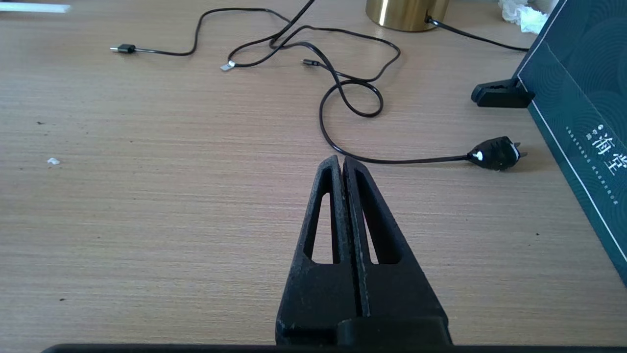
Question: Find the depth of point (194, 76). Use a full sentence.
Answer: From the lens, point (194, 76) is about 0.387 m away.

Question: How long would a straight line from the dark blue box located at (578, 108) to point (264, 55) be? Use a full sentence.
Answer: Going straight from the dark blue box located at (578, 108) to point (264, 55) covers 0.351 m.

Question: Please estimate how far point (42, 162) lies from point (194, 76). Use a full sentence.
Answer: Measured in 3D, the distance from point (42, 162) to point (194, 76) is 0.178 m.

Question: depth from camera for point (373, 138)
Use a full sentence.
Answer: Point (373, 138) sits 0.333 m from the camera.

Question: Is the distance from the camera to point (254, 23) smaller than the distance from the camera to the dark blue box located at (578, 108)?
Answer: No.

Question: is point (294, 232) nearer to camera compared to point (264, 55)
Answer: Yes.

